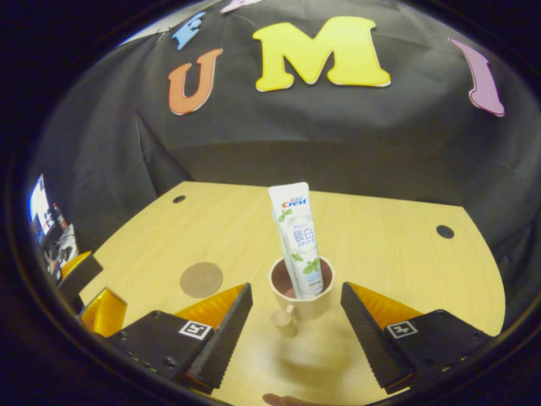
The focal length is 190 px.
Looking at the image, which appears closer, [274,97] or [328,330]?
[328,330]

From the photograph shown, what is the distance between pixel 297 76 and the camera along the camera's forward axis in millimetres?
353

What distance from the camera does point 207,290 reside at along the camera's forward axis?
284mm

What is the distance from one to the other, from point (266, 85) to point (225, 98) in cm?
14.7

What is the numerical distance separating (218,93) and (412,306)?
775 millimetres

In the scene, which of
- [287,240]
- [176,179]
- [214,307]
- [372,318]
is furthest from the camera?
[176,179]

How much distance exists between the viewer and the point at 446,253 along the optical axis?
229 mm

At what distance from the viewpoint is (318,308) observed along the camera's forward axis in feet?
0.58

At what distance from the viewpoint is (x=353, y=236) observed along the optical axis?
35.1 cm

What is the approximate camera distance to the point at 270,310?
236 millimetres

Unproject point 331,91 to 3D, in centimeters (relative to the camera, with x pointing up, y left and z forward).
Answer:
(30.7, -13.3, 33.8)

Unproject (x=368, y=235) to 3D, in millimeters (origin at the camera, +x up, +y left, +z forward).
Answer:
(-80, -211, 343)

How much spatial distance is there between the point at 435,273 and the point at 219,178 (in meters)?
0.73

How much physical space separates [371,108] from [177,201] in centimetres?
71.4

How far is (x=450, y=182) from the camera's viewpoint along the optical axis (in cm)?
29.9

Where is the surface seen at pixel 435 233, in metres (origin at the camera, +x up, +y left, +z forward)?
(-0.081, -0.385, 0.286)

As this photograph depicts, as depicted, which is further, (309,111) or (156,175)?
(156,175)

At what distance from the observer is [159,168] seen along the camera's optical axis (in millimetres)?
803

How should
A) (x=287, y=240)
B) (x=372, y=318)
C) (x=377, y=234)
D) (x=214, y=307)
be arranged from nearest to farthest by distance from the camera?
(x=372, y=318)
(x=214, y=307)
(x=287, y=240)
(x=377, y=234)

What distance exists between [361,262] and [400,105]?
1.318 feet

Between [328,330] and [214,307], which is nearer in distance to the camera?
[214,307]

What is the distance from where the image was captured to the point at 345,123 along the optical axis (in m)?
0.37

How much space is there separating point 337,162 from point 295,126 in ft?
0.51
